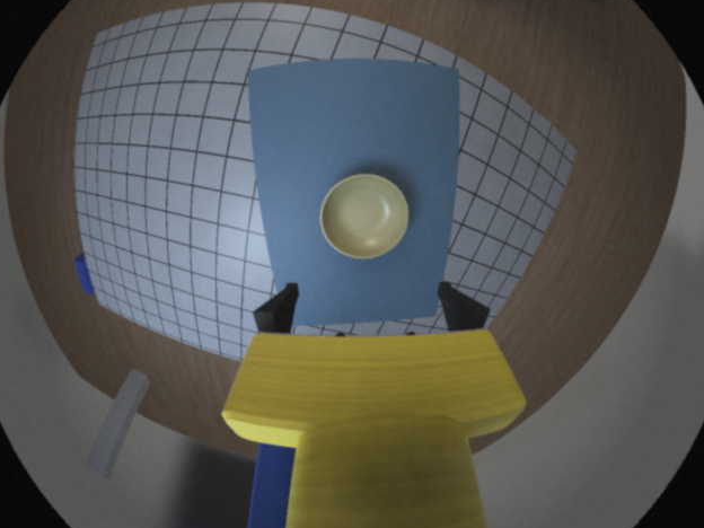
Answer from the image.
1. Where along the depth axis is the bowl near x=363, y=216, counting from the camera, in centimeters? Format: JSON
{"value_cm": 37.5}
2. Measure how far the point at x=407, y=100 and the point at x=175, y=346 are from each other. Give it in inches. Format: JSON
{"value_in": 85.8}
